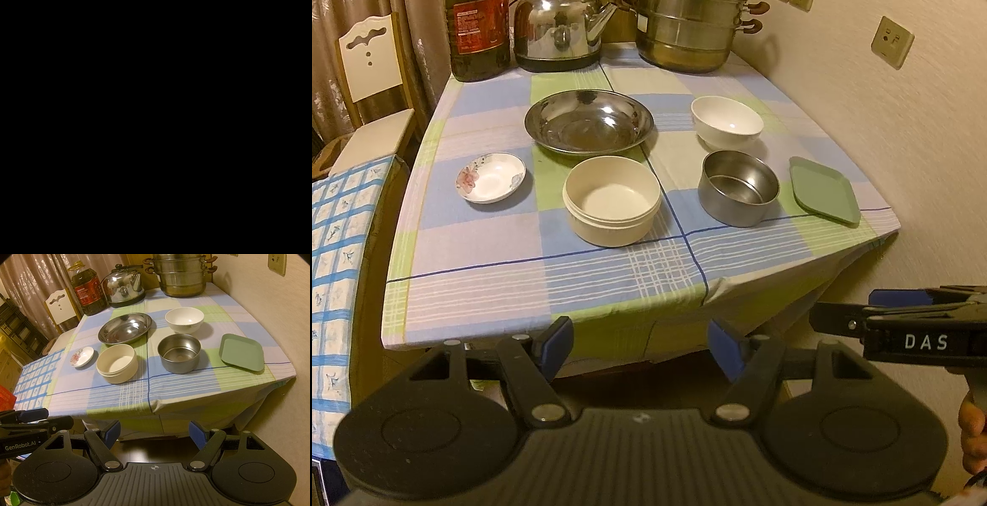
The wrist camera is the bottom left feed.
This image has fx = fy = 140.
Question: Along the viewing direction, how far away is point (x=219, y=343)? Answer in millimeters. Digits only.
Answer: 405

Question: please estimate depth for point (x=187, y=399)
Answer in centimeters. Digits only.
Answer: 32.7

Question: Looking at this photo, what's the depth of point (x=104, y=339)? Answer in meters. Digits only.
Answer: 0.505

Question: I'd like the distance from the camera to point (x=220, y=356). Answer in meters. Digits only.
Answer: 0.373

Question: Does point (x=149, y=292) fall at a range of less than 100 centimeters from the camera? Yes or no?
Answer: Yes.

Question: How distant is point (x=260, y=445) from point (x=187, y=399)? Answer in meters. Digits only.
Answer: 0.264

